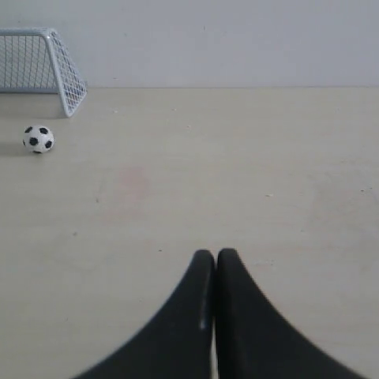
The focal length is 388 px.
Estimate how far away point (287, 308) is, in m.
0.303
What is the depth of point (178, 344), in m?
0.069
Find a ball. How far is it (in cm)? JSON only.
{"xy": [39, 138], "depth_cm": 48.3}
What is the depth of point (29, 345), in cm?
27.8
